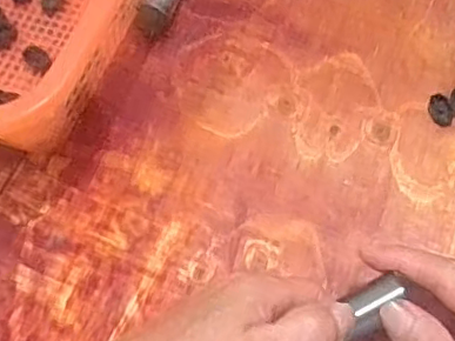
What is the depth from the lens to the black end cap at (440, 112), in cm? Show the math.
Edges: (440, 93), (440, 126)
Physical size across the view ≈ 2.3 cm
Size in the image = 126 − 93 = 33 px
Focal length ≈ 650 px
Distance from the camera = focal length × physical size / size in the image = 650 × 2.3 / 33 = 45.3 cm
